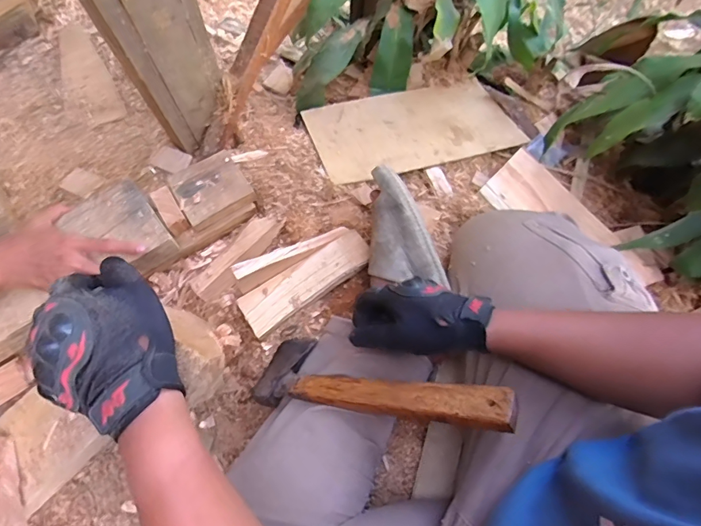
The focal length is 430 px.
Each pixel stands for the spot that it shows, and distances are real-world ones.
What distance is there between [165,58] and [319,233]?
1.081ft

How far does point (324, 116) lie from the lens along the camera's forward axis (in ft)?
2.807

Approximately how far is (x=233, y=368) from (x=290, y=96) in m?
0.687

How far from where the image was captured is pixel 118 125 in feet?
2.531

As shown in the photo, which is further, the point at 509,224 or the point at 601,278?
the point at 509,224

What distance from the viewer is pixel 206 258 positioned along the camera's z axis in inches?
25.31

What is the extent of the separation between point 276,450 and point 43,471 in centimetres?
32.3

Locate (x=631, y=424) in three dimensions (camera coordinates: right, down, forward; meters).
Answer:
(0.287, 0.166, 0.461)

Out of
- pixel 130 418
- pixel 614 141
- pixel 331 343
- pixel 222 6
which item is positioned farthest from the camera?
pixel 222 6

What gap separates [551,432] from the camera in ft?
1.536

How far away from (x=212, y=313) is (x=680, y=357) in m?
0.550

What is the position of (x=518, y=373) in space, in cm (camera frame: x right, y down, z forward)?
(18.8, 12.4, 49.4)

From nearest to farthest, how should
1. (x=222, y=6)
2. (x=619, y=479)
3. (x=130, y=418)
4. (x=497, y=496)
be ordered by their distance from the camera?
(x=130, y=418), (x=619, y=479), (x=497, y=496), (x=222, y=6)

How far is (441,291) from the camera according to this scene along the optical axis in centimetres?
50.8

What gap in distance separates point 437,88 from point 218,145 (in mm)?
508

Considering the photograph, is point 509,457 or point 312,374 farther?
point 312,374

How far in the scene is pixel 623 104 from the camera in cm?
68.5

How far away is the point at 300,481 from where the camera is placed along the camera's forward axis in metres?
0.467

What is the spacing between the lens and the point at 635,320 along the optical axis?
0.430 meters

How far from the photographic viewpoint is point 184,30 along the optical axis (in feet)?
1.666

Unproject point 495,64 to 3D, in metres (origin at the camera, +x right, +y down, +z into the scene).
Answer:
(0.353, -0.487, 1.074)

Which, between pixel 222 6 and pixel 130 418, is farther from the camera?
pixel 222 6

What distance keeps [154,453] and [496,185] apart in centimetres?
71.4
